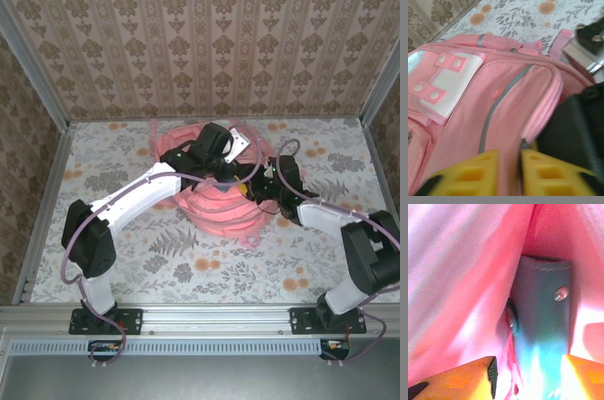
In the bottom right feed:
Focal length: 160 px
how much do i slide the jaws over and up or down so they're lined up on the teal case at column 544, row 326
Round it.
1 cm right, 2 cm up
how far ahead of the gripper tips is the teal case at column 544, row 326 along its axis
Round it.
1 cm
